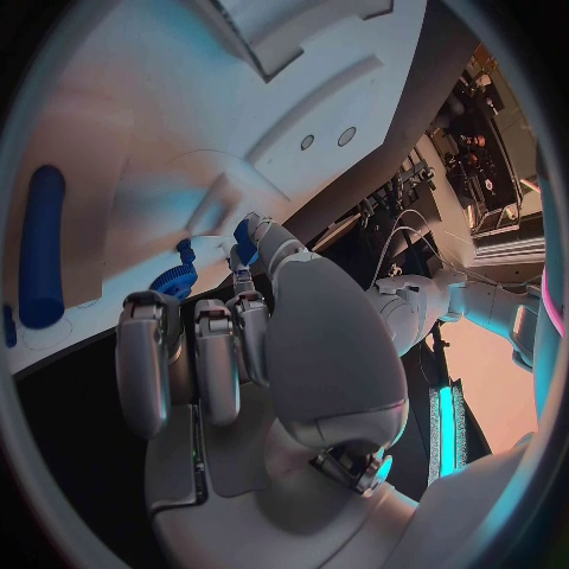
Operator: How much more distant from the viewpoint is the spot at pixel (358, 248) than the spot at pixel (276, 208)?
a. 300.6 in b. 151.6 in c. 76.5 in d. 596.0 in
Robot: c.
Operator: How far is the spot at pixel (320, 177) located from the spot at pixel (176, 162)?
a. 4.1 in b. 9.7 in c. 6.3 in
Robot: c.
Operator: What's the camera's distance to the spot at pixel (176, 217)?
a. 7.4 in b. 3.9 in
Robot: b.
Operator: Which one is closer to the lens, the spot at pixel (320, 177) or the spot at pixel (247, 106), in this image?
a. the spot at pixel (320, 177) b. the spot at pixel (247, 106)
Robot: b.
